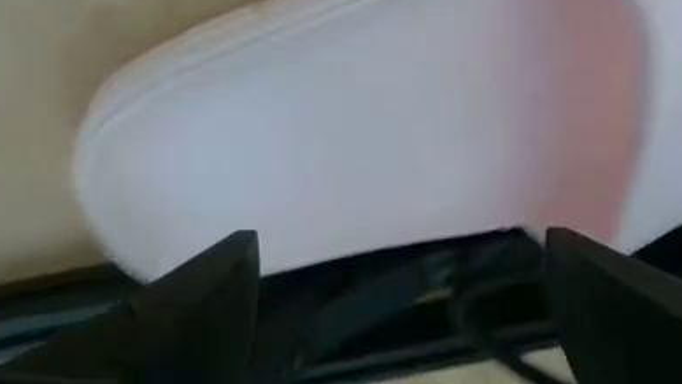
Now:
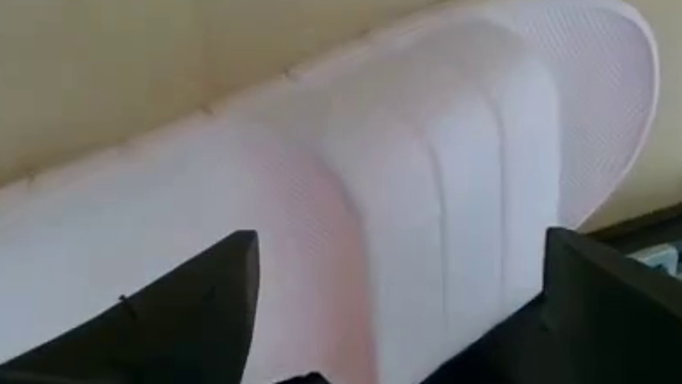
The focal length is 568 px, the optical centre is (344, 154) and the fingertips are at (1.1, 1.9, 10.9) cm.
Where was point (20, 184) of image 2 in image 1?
[250, 12]
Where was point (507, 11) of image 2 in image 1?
out of view
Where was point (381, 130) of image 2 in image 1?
out of view
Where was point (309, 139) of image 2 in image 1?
out of view
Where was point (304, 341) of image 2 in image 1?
[525, 189]
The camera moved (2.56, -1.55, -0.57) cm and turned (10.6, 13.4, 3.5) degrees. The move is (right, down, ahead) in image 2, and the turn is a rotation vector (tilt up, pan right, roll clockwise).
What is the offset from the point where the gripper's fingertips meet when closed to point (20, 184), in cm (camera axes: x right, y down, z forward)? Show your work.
Same point in image 1: (250, 12)
Lens distortion: small
Corrected for the turn = (250, 12) rotated by (-10.6, -13.4, -3.5) degrees = (104, 125)
Disparity in x = 104 - 20 = 84 px
Pixels from centre = 104 - 344 = -240 px
Depth = (focal length * move right - pixels from centre * move ahead) / disparity = (568 * 2.56 - (-240) * (-0.57)) / 84 = (1454.08 - 136.8) / 84 = 1317.28 / 84 = 15.7 cm
Right of the camera = (x - centre x) * depth / focal length = (20 - 344) * 15.7 / 568 = -9.0 cm
Down from the camera = (y - centre y) * depth / focal length = (184 - 154) * 15.7 / 568 = 0.8 cm
Offset = (right, down, depth) - fingertips = (-9.0, 0.8, 15.7) - (1.1, 1.9, 10.9) = (-10.1, -1.1, 4.8) cm
Between the fingers? no
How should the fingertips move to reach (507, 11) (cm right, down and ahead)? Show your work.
Same point in image 1: out of view, so can't triangulate
Depth by eye ~ 15.9 cm
Right of the camera = (x - centre x) * depth / focal length = (507 - 344) * 15.9 / 568 = 4.6 cm
Down from the camera = (y - centre y) * depth / focal length = (11 - 154) * 15.9 / 568 = -4.0 cm
Offset = (right, down, depth) - fingertips = (4.6, -4.0, 15.9) - (1.1, 1.9, 10.9) = (3.5, -5.9, 5.0) cm
Between the fingers? no
